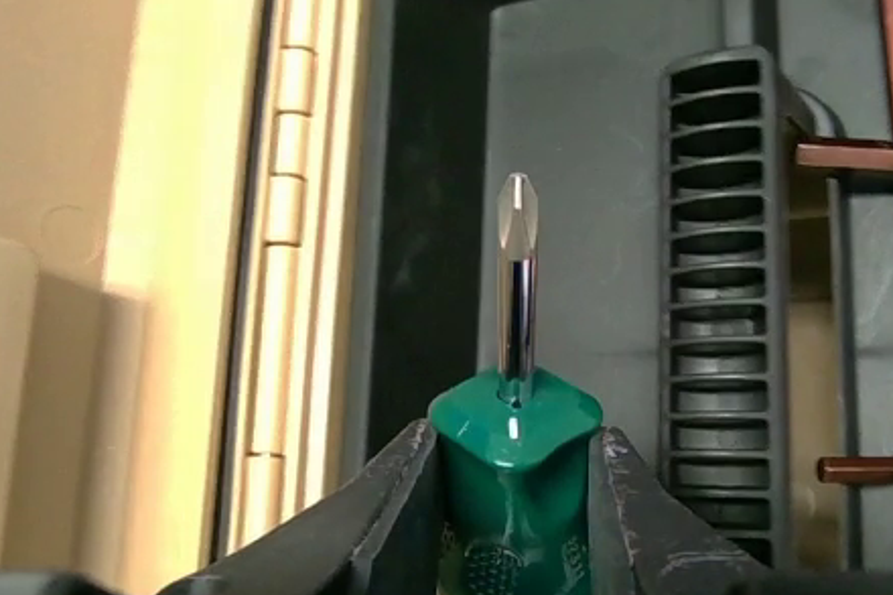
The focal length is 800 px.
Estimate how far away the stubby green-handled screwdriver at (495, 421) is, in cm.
13.0
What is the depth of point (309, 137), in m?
0.23
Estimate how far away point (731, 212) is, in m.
0.18
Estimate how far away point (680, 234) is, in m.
0.18
